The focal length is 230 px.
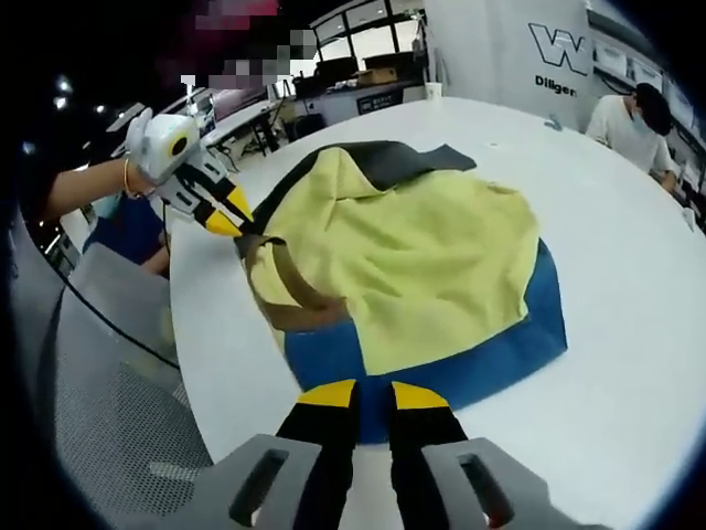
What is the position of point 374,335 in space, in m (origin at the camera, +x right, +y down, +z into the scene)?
(0.007, 0.042, 0.160)

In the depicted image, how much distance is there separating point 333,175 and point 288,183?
0.06m

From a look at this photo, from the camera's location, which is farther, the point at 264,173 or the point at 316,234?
the point at 264,173

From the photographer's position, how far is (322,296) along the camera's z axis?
0.599 feet

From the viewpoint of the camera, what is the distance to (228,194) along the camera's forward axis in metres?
0.24

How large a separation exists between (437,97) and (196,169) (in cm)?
91.7

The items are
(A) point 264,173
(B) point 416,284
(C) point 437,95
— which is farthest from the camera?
(C) point 437,95

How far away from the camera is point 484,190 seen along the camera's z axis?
21.7 cm

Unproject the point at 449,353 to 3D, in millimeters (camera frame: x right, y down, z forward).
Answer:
(55, 51, 138)

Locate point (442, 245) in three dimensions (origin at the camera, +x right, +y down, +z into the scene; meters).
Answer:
(0.071, -0.027, 0.200)

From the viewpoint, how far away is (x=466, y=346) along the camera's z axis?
13.8 cm

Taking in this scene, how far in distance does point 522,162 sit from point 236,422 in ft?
1.72

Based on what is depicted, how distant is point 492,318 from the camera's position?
0.14 m

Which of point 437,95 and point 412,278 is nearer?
point 412,278

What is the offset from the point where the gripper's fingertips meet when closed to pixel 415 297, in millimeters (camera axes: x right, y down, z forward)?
(27, -39, 45)

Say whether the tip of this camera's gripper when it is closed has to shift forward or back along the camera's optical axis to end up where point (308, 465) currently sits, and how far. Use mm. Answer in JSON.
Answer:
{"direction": "back", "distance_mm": 82}

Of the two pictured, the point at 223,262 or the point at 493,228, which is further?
the point at 223,262

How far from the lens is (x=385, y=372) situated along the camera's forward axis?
139 mm

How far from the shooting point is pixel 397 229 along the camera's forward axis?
226mm

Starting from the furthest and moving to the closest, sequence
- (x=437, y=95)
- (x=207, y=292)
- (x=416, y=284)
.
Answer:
(x=437, y=95) → (x=207, y=292) → (x=416, y=284)

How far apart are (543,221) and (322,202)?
0.877 ft

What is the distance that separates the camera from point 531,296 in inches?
5.63

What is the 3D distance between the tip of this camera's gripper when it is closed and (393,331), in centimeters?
3.5

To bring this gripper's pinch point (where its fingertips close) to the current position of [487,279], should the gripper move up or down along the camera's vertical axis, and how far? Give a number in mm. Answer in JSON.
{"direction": "up", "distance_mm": 52}

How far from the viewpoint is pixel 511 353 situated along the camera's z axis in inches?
5.08

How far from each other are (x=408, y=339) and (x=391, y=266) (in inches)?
2.65

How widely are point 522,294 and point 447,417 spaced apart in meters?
0.11
